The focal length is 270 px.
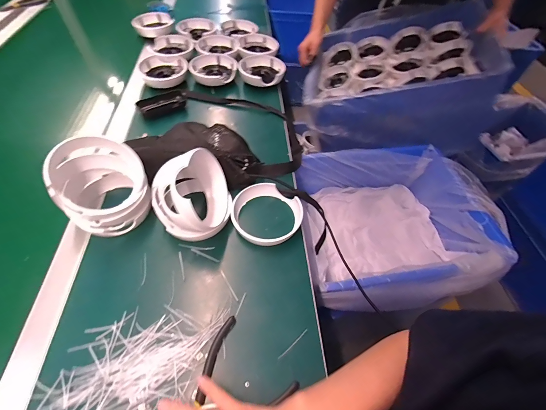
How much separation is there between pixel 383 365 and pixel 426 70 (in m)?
0.90

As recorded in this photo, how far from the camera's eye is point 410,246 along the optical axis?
2.870 feet

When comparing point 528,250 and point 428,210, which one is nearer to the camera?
point 428,210

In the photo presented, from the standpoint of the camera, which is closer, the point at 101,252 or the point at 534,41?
the point at 101,252

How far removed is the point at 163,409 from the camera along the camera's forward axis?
268 mm

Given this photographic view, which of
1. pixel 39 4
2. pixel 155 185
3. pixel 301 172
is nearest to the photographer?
pixel 155 185

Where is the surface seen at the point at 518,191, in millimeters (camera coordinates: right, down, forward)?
(1038, -55, 1147)

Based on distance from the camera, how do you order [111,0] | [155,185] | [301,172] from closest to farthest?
[155,185]
[301,172]
[111,0]

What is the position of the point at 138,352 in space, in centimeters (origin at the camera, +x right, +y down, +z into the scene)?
(-16.9, 18.6, 34.0)

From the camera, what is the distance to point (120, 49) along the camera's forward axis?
1.39 meters

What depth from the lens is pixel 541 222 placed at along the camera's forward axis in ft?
3.57

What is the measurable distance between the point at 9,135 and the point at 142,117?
474 mm

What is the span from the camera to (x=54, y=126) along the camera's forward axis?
90.7cm

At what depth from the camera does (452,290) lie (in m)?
0.63

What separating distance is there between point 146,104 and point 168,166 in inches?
12.80

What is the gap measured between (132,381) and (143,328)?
59 millimetres

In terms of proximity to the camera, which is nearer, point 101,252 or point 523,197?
point 101,252

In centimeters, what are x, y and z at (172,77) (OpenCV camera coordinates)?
(-24.9, -31.4, 67.0)

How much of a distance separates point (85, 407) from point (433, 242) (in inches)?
36.56

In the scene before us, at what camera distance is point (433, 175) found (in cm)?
85.8

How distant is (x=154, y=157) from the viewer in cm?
43.9

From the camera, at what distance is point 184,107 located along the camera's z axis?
0.65 meters

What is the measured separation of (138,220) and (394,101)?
811 mm
